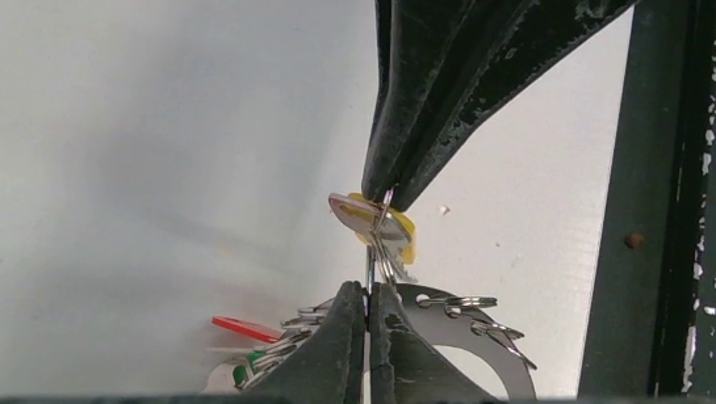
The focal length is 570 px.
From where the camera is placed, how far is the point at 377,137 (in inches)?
5.08

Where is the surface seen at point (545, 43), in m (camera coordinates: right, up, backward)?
(0.033, 0.028, -0.100)

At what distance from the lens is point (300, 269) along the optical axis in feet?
0.82

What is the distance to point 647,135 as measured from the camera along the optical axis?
0.28 meters

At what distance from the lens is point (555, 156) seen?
26.1 centimetres

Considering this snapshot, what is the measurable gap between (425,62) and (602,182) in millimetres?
178

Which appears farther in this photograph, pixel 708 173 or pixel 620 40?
pixel 620 40

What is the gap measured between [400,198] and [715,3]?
0.807 feet

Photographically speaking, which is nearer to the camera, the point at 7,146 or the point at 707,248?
the point at 707,248

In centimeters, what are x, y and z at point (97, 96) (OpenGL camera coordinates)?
(-12.9, 5.2, -28.8)

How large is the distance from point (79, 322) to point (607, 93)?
26.4 centimetres

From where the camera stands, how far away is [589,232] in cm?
24.6

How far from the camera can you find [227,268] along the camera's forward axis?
251mm

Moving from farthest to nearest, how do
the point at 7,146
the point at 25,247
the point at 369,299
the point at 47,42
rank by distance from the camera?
the point at 47,42 > the point at 7,146 > the point at 25,247 > the point at 369,299

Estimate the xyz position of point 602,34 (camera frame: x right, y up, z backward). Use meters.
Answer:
(0.123, 0.084, -0.285)

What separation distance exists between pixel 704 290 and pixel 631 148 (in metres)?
0.08

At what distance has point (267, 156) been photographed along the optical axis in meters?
0.27

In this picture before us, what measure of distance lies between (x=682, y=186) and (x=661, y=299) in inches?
2.18

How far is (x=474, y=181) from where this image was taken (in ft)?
0.85

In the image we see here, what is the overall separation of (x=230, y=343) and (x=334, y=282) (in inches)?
1.99

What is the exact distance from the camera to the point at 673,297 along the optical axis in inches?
9.48

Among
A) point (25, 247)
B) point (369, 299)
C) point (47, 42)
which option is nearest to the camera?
point (369, 299)

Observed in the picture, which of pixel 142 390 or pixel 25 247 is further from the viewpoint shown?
pixel 25 247
